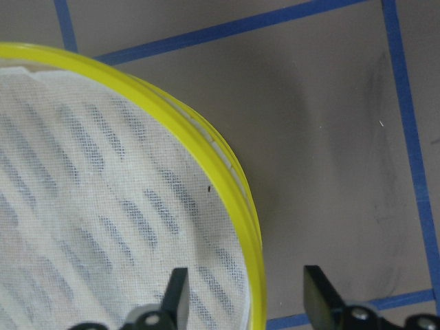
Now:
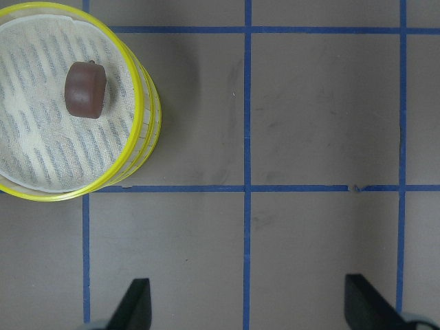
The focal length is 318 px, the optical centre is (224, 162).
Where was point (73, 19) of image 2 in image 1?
[32, 70]
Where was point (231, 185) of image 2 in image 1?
[407, 293]
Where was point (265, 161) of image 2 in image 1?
out of view
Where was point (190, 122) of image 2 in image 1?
[306, 194]
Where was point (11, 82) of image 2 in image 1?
out of view
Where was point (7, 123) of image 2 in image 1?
out of view
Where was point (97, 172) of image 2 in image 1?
out of view
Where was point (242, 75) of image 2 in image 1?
[391, 82]
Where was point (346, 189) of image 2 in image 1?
out of view
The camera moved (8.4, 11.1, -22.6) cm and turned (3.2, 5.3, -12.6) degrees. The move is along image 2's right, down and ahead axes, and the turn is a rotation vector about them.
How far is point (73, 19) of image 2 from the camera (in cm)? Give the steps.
Match in image 1: (32, 70)
Lens distortion: small
Without the rotation = (32, 70) rotated by (-3.2, -5.3, 12.6) degrees = (18, 40)
Disparity in x = 18 - 73 = -55 px
Pixels from centre = 18 - 224 = -206 px
Depth = (focal length × move right - pixels from centre × move ahead) / disparity = (318 × 8.4 - (-206) × (-22.6)) / (-55) = (2671.2 - 4655.6) / (-55) = -1984.4 / (-55) = 36.1 cm
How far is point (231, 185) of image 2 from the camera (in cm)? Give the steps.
Match in image 1: (407, 293)
Lens distortion: small
Without the rotation = (407, 293) rotated by (-3.2, -5.3, 12.6) degrees = (341, 341)
Disparity in y = 341 - 185 = 156 px
Pixels from centre = 341 - 162 = 179 px
Depth = (focal length × move down - pixels from centre × move ahead) / disparity = (318 × 11.1 - 179 × (-22.6)) / 156 = (3529.8 - (-4045.4)) / 156 = 7575.2 / 156 = 48.6 cm
